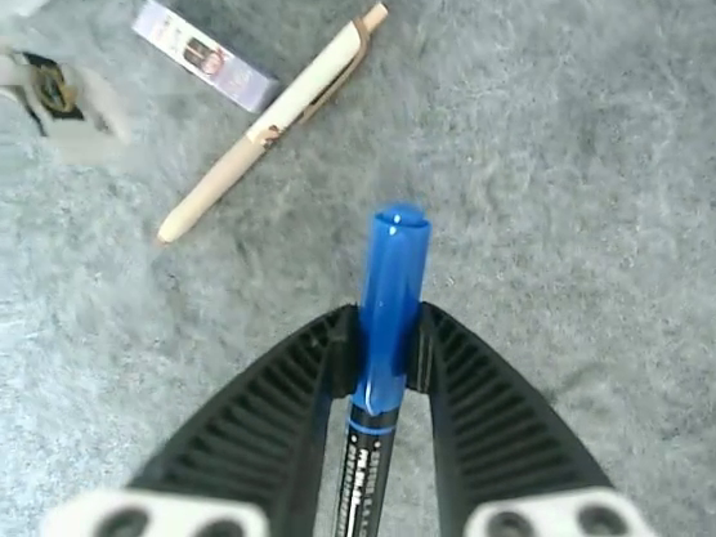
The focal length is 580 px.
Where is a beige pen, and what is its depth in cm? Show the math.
Location: (330, 68)
Endpoints: (167, 242), (387, 9)
Size in the image = √((387 - 167)² + (242 - 9)²) = 320 px
Real size ≈ 14.5 cm
Depth = focal length · real size / size in the image = 580 · 14.5 / 320 = 26.3 cm
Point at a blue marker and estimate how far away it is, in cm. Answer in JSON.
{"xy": [390, 300], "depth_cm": 12.6}
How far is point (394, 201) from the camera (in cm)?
25.5
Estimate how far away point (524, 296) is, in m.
0.252
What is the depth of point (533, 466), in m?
0.089
